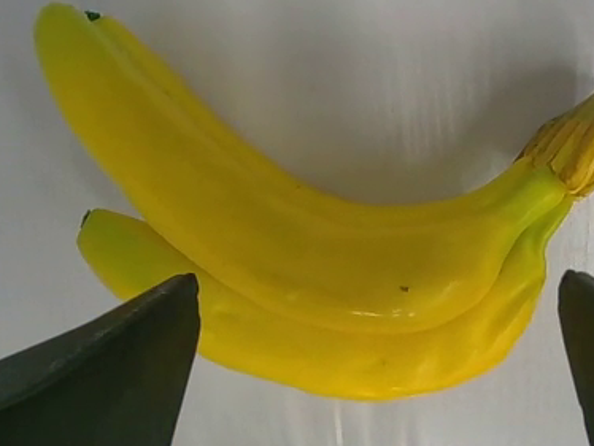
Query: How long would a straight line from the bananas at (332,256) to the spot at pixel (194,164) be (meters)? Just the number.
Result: 0.047
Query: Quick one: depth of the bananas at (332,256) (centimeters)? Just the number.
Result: 17.7
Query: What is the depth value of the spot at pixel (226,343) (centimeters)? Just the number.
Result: 20.3
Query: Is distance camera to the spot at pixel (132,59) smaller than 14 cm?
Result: nope
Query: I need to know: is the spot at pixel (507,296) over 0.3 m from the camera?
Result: nope
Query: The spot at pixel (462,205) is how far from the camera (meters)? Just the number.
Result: 0.198
